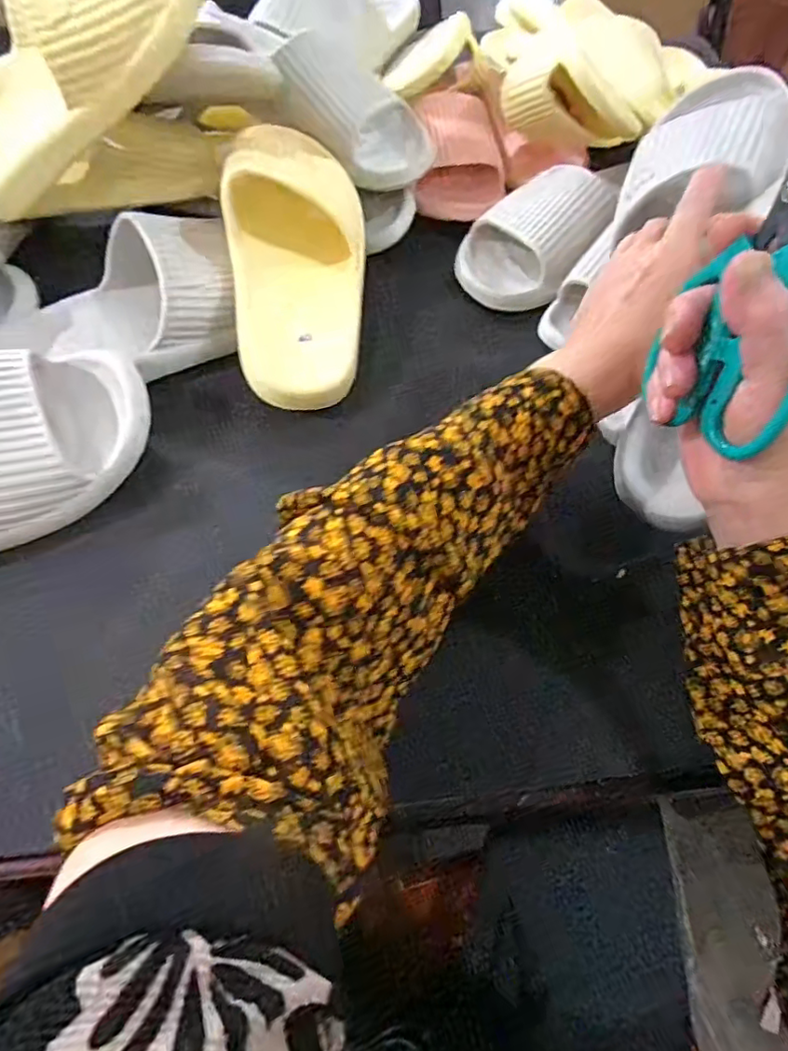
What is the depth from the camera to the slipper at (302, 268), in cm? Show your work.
Edges: (282, 126), (316, 411)
True size across the line of sight: about 21.2 cm
Size in pixels = sqrt((316 - 282)^2 + (411 - 126)^2) = 287 px
Focal length: about 570 px
Depth = focal length * true size / size in pixels = 570 * 21.2 / 287 = 42.1 cm
